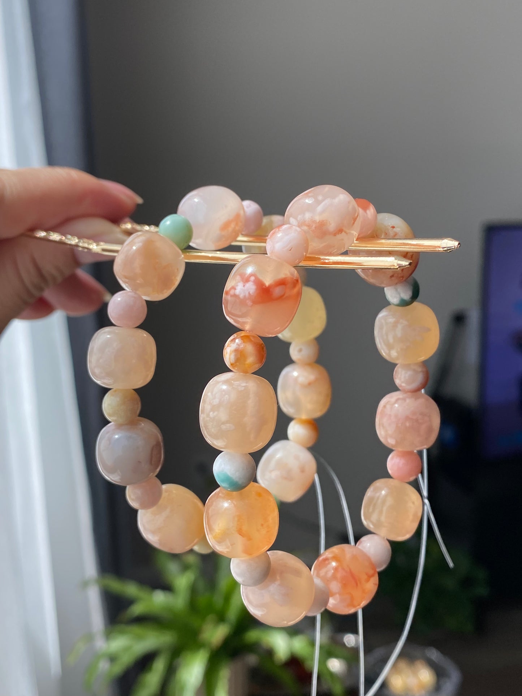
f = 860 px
> What's the minimum gripper opening that fits around the round bead near (238,412)? Answer in millimeters.
Roughly 14 mm.
